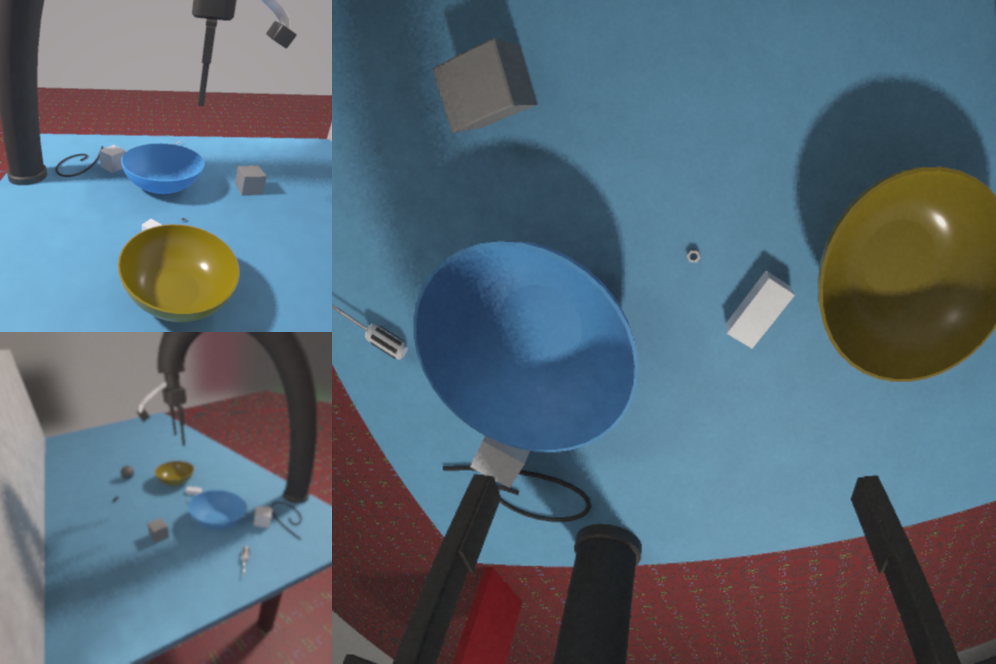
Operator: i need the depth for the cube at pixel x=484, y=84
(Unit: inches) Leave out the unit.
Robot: 10.2
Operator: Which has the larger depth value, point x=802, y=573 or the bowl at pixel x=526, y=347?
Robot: point x=802, y=573
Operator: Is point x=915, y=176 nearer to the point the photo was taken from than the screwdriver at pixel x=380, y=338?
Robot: Yes.
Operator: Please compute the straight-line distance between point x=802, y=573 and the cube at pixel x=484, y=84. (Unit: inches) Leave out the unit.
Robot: 97.4
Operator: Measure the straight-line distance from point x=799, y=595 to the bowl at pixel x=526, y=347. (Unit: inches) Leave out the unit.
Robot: 98.2
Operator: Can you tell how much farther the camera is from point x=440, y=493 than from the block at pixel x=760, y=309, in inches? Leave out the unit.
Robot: 6.9
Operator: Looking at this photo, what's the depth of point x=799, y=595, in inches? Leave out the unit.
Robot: 86.3
